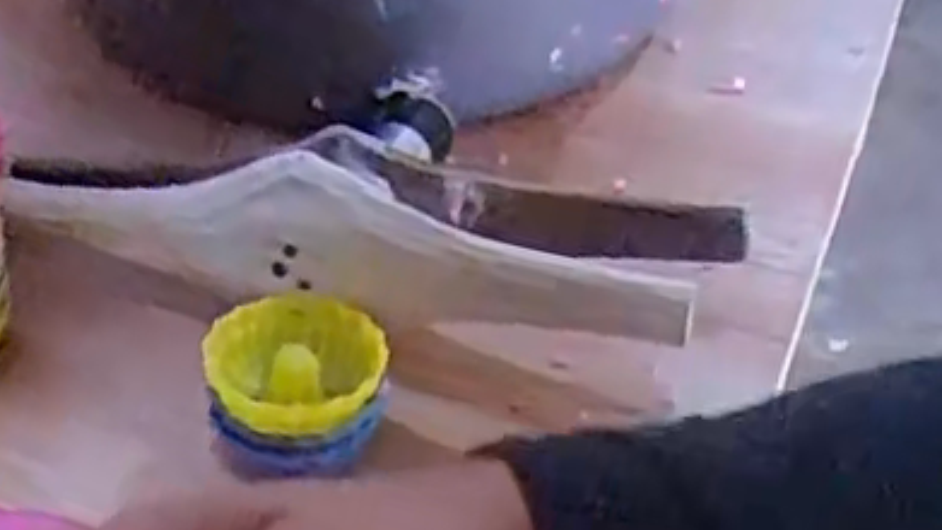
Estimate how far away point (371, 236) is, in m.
0.506
